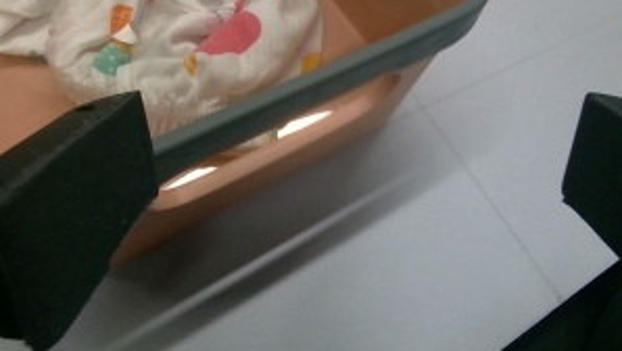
Say how much deeper point column 549, row 1 sits than point column 264, row 320. Give it in metres. Just the number.
0.092

I want to know how far point column 115, row 270 is from point column 549, row 1. Give it in metres. Just the number.
0.279

What's the length of the vector from point column 372, row 297 to point column 545, row 258 in metres? Just the number.
0.083

How far is point column 347, row 126 from where the picture was taken in metres? Just the number.
0.165

Range to point column 545, row 258 in metres? Just the number.
0.201

Find the distance between point column 213, row 34 and point column 347, row 126. Give it in metres. Just the number.
0.071

